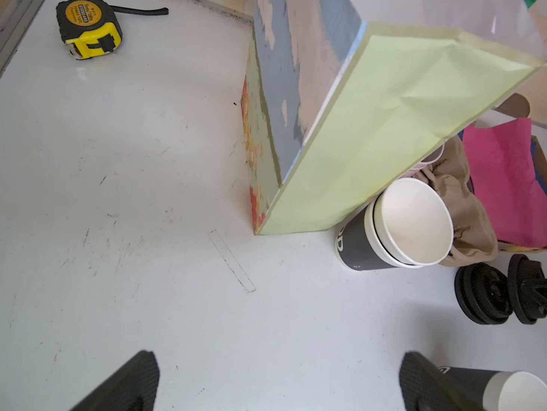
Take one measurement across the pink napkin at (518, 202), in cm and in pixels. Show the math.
Physical size: about 20.4 cm
Endpoints: (493, 127), (533, 247)
Size in pixels = sqrt((533 - 493)^2 + (247 - 127)^2) = 126 px
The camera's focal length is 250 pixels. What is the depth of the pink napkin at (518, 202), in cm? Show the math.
Depth = focal length * physical size / size in pixels = 250 * 20.4 / 126 = 40.5 cm
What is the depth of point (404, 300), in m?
0.365
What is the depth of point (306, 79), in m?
0.146
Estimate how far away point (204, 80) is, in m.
0.388
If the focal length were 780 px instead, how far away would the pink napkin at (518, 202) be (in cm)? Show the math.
Depth = focal length * physical size / size in pixels = 780 * 20.4 / 126 = 126.3 cm
